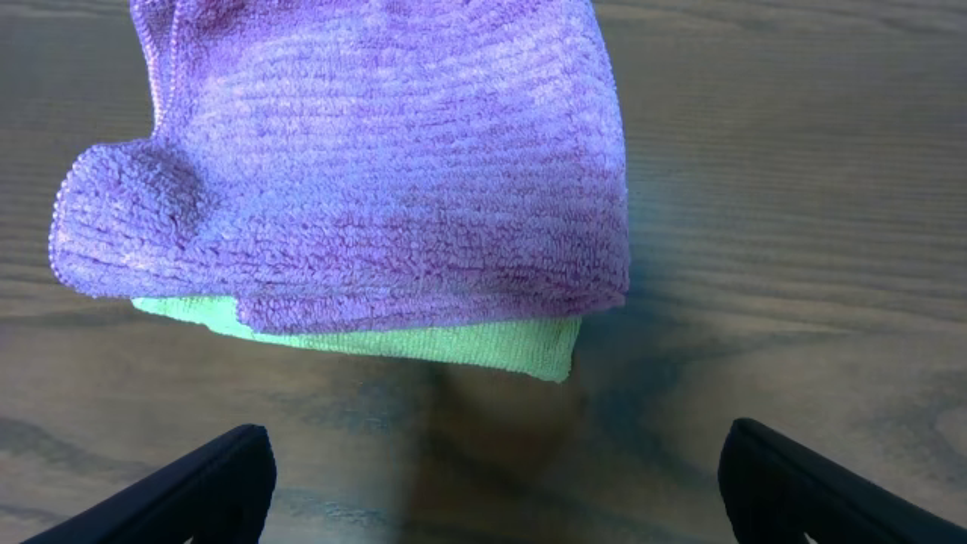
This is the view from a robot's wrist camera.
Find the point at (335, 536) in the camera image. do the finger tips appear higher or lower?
higher
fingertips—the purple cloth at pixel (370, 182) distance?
90 mm
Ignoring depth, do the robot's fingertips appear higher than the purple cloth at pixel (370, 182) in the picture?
no
